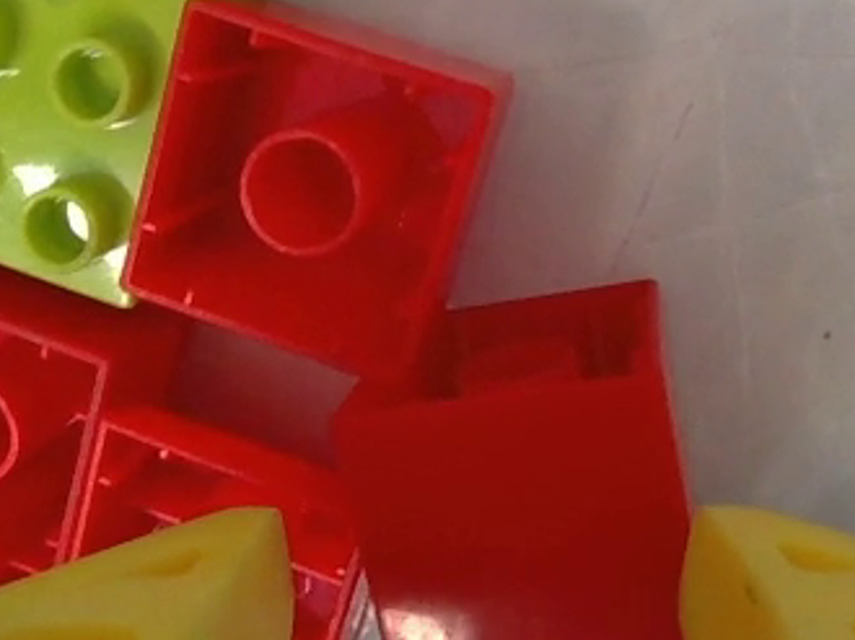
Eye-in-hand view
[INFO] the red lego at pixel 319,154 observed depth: 10.5 centimetres
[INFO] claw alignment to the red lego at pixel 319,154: left by 1.7 centimetres / up by 2.8 centimetres
